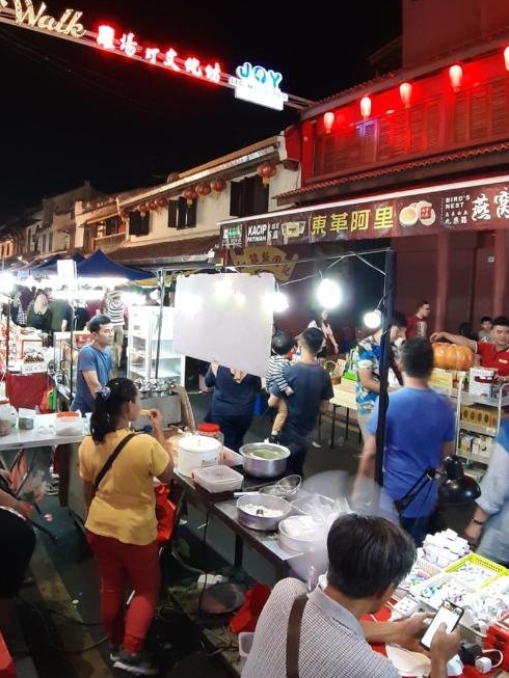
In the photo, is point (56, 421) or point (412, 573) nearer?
point (412, 573)

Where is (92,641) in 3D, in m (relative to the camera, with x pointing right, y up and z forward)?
(-1.21, -2.24, 4.22)

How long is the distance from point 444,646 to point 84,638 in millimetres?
2966

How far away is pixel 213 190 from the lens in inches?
713

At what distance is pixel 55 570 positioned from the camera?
513 cm

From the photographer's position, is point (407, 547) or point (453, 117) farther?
point (453, 117)

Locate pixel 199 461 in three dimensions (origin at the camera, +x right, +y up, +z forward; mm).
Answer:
(-464, -1018, 4662)

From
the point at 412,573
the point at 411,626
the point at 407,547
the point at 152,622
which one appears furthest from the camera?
the point at 152,622

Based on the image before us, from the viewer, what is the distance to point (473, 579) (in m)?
3.20

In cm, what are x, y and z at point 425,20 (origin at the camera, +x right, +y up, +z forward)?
(453, 846, 1403)

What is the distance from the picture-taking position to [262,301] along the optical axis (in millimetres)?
4838

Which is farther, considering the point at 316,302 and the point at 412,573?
the point at 316,302

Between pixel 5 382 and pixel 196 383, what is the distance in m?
5.28

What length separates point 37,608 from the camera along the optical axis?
4517mm

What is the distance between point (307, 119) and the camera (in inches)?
585

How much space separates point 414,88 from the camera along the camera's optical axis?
39.8ft

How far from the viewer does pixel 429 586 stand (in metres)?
3.11

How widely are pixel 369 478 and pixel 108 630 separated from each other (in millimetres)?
2252

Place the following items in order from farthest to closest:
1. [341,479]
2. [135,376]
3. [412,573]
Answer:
1. [135,376]
2. [341,479]
3. [412,573]

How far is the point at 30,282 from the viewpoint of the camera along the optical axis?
1509 cm

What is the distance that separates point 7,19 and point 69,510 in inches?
351

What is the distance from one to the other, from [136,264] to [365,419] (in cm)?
1097

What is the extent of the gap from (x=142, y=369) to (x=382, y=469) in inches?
384
